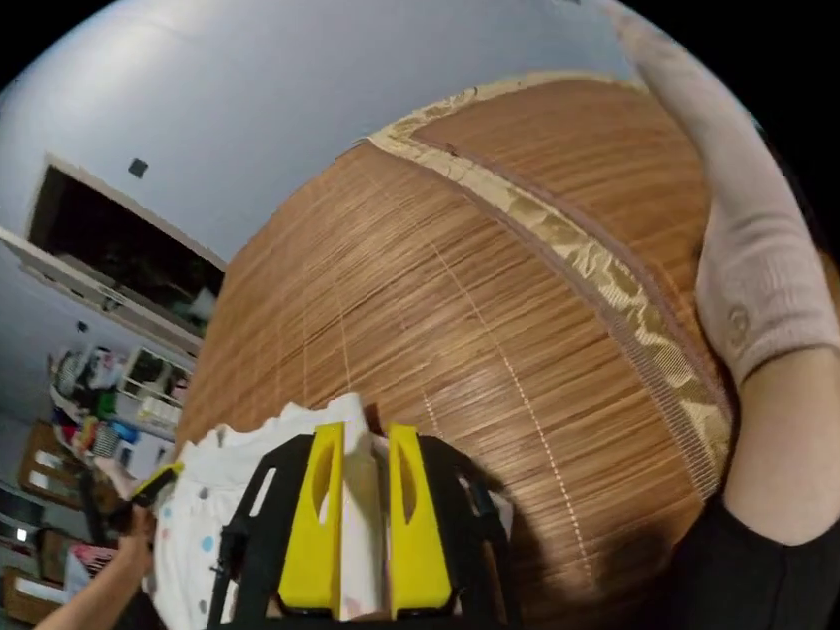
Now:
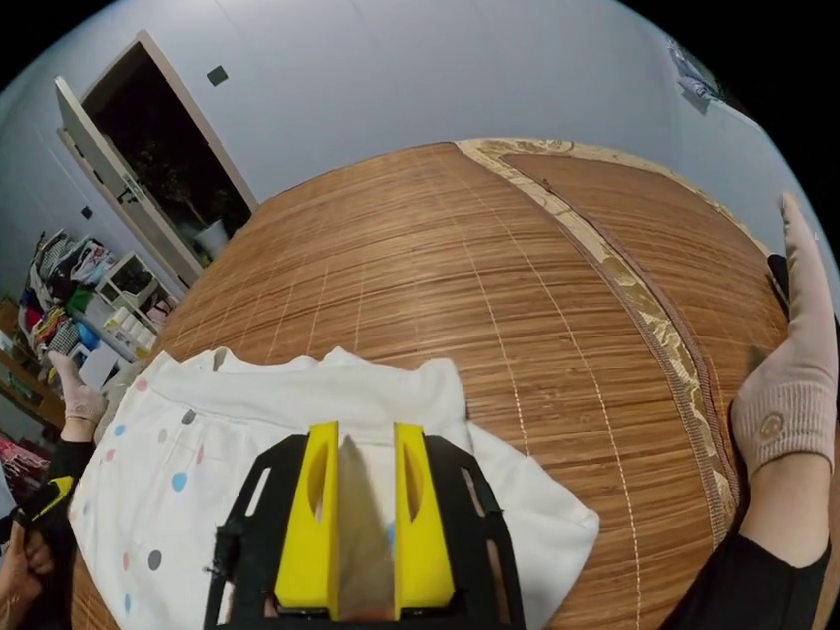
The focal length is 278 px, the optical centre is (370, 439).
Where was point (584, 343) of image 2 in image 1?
[490, 316]
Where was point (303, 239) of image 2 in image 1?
[261, 299]
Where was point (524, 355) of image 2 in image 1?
[431, 356]
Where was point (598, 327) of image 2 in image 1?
[505, 290]
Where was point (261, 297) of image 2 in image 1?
[239, 368]
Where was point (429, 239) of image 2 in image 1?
[349, 263]
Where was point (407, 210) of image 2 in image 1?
[332, 237]
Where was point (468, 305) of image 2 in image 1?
[381, 323]
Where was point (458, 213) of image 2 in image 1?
[372, 222]
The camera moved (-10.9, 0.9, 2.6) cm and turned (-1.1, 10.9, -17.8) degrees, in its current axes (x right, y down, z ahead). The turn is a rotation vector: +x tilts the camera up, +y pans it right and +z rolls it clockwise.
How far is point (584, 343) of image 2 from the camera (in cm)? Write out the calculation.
Match in image 1: (490, 316)
Lens distortion: too large to triangulate
Depth by eye ≈ 20.5 cm
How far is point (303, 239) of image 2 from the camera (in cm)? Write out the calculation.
Match in image 1: (261, 299)
Lens distortion: too large to triangulate
Depth by eye ≈ 52.8 cm
